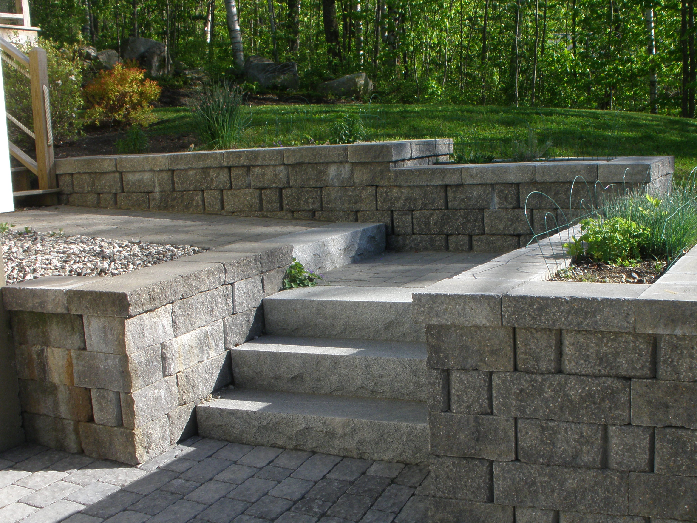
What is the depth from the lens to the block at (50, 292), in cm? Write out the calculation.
Edges: (4, 304), (98, 277)
True size parallel to the image plane ≈ 42.4 cm
Apparent size = sqrt((98 - 4)^2 + (304 - 277)^2) = 98 px
Focal length ≈ 950 px
Depth = focal length * true size / apparent size = 950 * 42.4 / 98 = 411.0 cm
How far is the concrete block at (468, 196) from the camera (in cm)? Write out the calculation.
Edges: (447, 197), (495, 196)
True size parallel to the image plane ≈ 29.7 cm
Apparent size = sqrt((495 - 447)^2 + (197 - 196)^2) = 48 px
Depth = focal length * true size / apparent size = 950 * 29.7 / 48 = 587.8 cm
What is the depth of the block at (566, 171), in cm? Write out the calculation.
Edges: (535, 172), (597, 173)
True size parallel to the image plane ≈ 37.1 cm
Apparent size = sqrt((597 - 535)^2 + (173 - 172)^2) = 62 px
Depth = focal length * true size / apparent size = 950 * 37.1 / 62 = 568.5 cm
